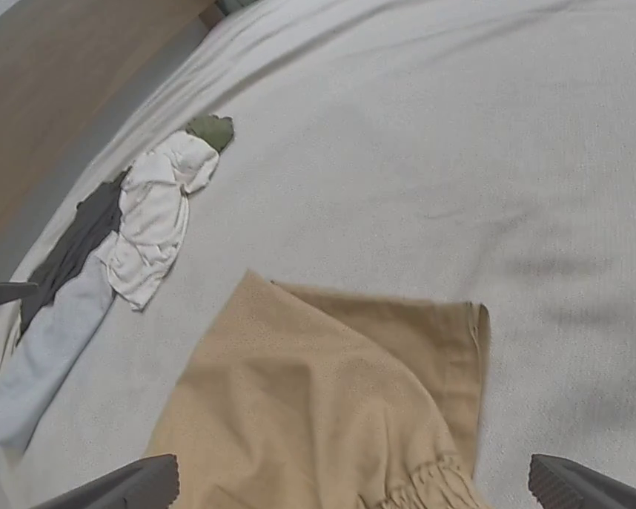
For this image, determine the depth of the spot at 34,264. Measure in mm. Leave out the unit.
720
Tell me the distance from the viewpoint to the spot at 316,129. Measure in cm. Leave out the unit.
44.5
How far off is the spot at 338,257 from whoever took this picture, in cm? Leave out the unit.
30.9
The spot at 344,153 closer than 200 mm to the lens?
No
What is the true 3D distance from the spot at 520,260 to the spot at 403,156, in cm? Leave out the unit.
15.6
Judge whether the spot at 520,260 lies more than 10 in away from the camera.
No
